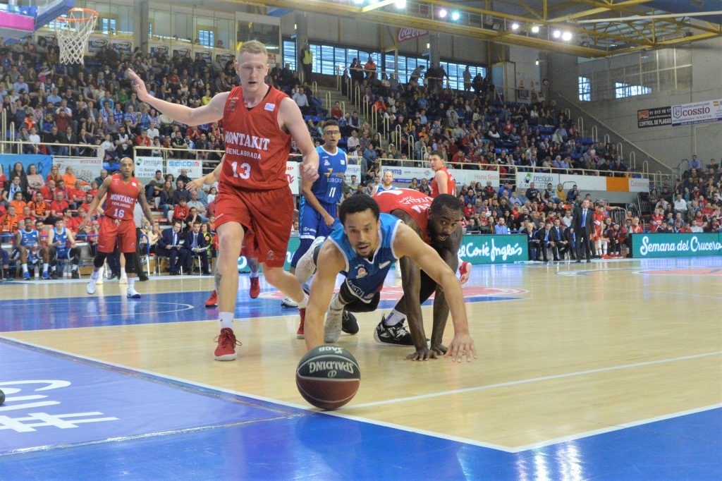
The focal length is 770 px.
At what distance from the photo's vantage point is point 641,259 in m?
26.9

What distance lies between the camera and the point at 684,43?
38.2 metres

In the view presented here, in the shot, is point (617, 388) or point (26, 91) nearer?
point (617, 388)

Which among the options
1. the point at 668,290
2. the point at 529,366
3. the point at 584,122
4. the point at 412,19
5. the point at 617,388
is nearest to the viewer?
the point at 617,388

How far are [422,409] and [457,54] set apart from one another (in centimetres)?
3875

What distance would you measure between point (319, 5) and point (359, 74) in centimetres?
698

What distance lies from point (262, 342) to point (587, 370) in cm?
283

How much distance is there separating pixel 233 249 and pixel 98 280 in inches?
400

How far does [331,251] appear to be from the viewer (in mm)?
4734

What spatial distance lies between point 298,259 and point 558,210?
23.7 metres

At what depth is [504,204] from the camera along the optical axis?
90.5 ft

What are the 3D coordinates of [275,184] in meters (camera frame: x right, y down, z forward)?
(-0.67, -0.44, 6.02)

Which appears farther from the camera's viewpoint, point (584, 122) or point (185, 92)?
point (584, 122)

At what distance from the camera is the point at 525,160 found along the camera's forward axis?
112 feet

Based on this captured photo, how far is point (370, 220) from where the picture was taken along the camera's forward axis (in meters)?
4.37

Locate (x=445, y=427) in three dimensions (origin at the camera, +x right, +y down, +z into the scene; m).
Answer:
(0.38, 0.84, 3.44)

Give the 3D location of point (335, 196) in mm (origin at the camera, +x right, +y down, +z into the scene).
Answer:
(-269, -474, 8242)

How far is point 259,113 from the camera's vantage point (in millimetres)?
5953

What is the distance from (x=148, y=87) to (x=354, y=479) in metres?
23.6

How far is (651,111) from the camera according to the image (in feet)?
130

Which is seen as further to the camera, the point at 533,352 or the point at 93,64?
the point at 93,64

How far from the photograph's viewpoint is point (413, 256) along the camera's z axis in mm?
4707

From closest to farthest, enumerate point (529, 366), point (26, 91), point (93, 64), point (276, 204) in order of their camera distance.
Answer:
point (529, 366) < point (276, 204) < point (26, 91) < point (93, 64)
